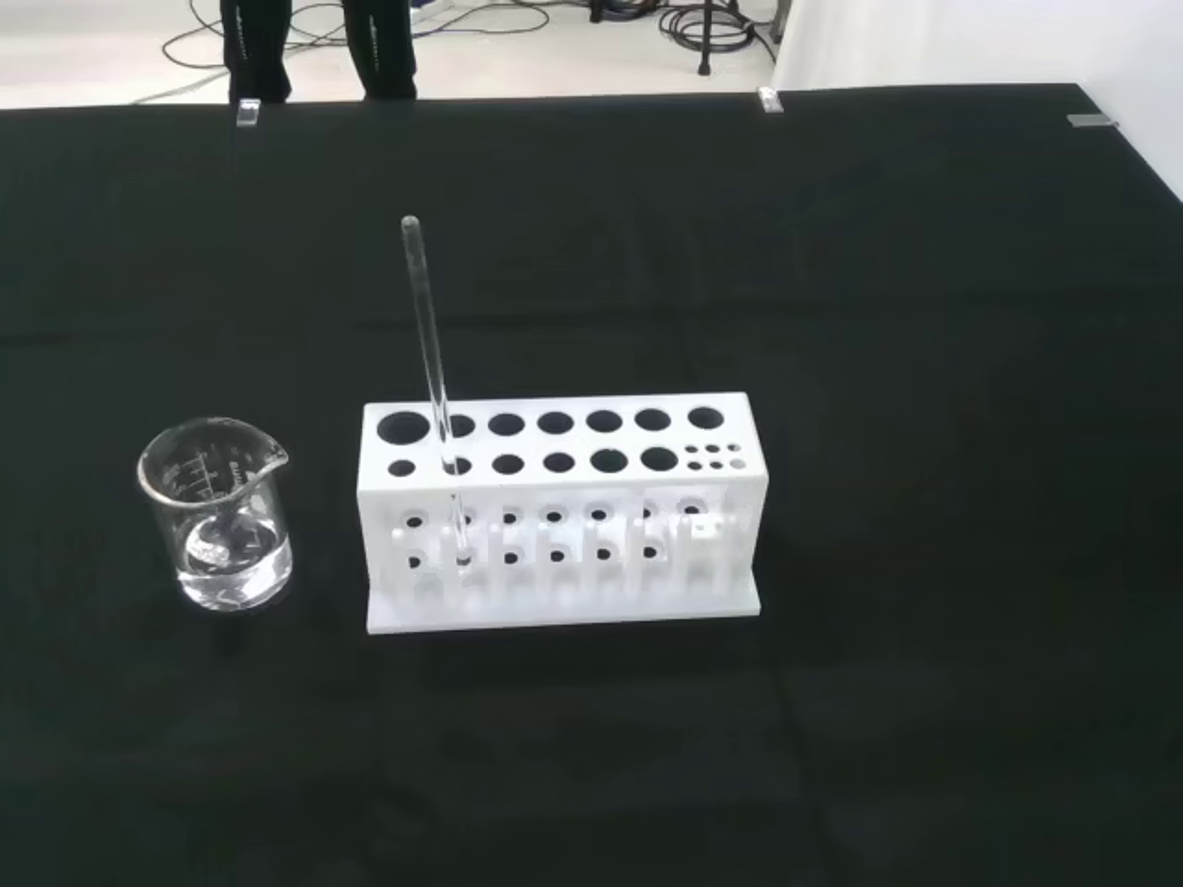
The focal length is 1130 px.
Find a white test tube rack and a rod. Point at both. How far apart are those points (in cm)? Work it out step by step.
White test tube rack: pixel (614, 509), depth ~ 64.3 cm
Rod: pixel (413, 231), depth ~ 51.5 cm
Difference in the image plane ~ 16.4 cm
Depth difference = 64.3 - 51.5 = 12.8 cm
Distance = sqrt(difference in the image plane**2 + depth difference**2) = sqrt(16.4**2 + 12.8**2) = 20.8 cm
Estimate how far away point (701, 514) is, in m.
0.659
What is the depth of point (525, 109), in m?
1.090
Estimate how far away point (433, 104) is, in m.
1.089
